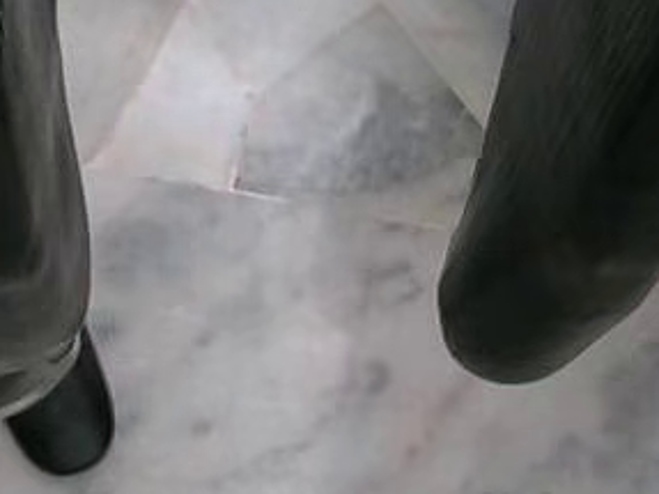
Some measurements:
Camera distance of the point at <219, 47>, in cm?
approximately 67cm

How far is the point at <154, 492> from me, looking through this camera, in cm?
approximately 58cm

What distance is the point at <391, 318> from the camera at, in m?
approximately 0.65m

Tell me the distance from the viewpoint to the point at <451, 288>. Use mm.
approximately 103mm

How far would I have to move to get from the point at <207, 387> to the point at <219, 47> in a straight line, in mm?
approximately 249mm

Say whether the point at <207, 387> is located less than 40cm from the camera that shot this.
no

